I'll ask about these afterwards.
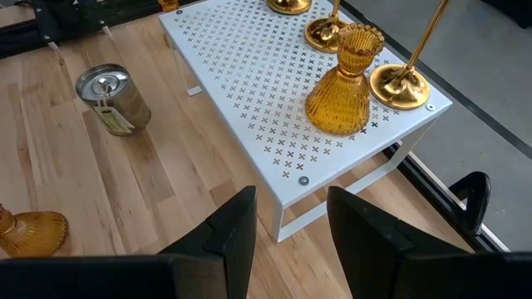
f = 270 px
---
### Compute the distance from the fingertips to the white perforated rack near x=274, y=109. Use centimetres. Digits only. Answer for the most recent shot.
19.4

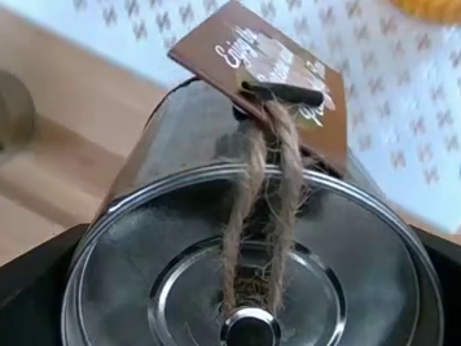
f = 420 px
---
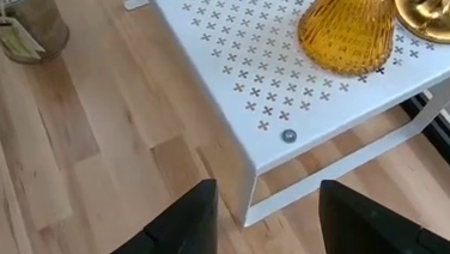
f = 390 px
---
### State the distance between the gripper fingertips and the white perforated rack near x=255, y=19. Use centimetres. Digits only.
20.7

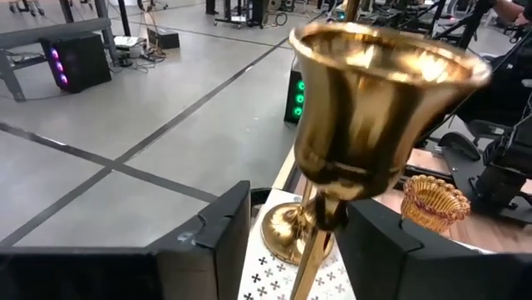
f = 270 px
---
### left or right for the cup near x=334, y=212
right

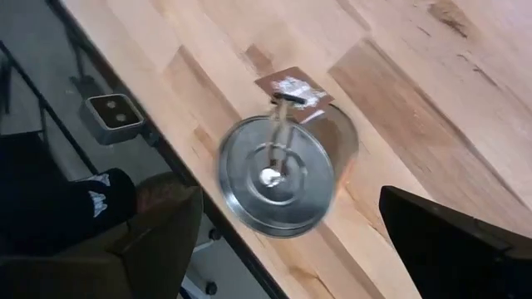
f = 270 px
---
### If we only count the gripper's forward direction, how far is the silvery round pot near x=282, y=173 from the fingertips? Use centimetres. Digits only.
4.7

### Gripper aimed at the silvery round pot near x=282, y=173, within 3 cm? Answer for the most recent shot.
Yes.

